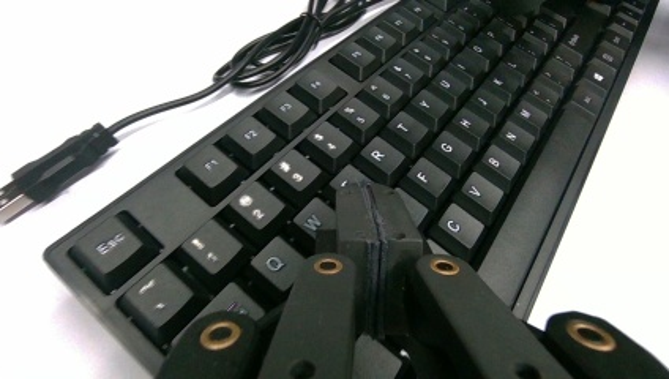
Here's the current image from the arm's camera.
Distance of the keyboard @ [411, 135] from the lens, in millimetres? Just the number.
139
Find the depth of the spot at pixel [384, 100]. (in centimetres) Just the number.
14.7
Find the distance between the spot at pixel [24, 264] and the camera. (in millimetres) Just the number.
112
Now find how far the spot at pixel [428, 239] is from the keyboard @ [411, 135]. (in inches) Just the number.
1.8
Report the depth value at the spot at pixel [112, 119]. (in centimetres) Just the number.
14.7
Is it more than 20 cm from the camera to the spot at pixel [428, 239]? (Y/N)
N
